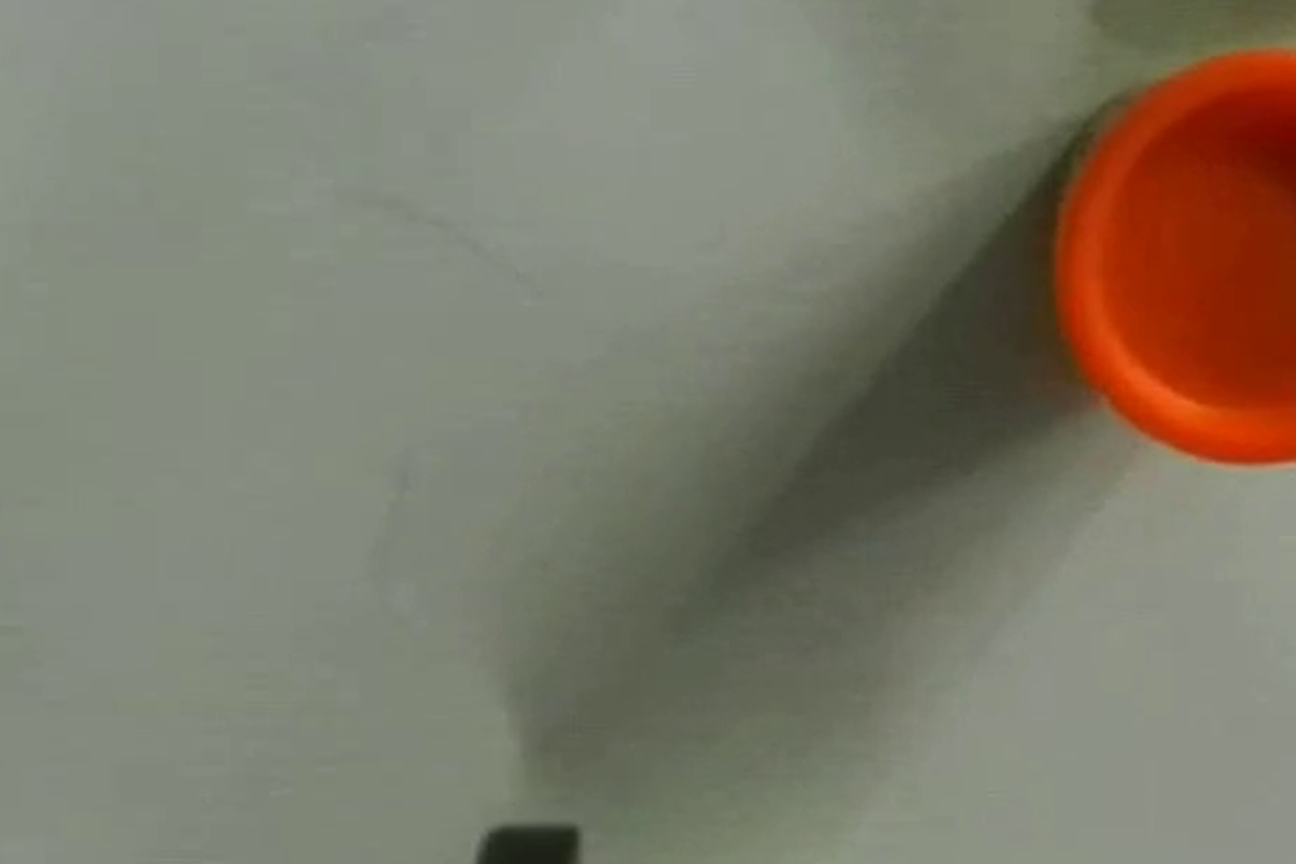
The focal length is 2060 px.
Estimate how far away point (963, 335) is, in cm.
30.9
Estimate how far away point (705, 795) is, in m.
0.331
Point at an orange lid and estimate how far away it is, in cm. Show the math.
Position in the image: (1269, 206)
Opposite edges: (1266, 51), (1266, 461)
Span in pixels = 461 - 51 = 410 px
Real span ~ 5.0 cm
Depth = focal length * real span / span in pixels = 2060 * 5.0 / 410 = 25.1 cm
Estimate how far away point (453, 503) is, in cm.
31.8
